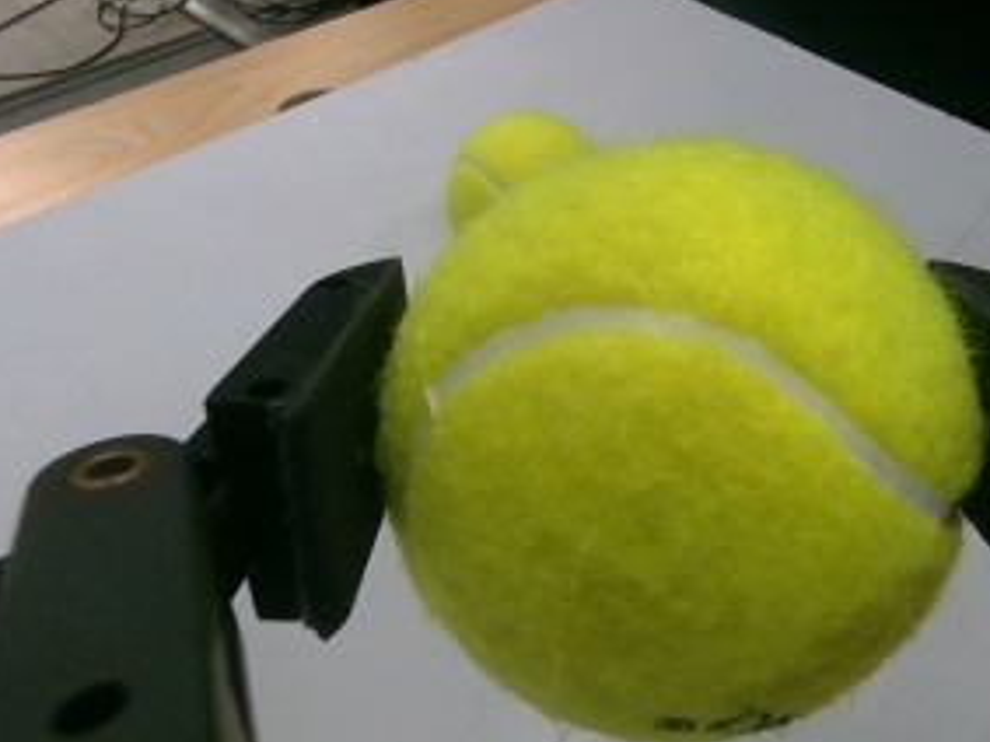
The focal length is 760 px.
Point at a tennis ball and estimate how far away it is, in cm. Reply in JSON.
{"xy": [680, 418], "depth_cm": 7.2}
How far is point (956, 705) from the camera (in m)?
0.222
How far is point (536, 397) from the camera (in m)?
0.074
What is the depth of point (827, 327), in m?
0.074
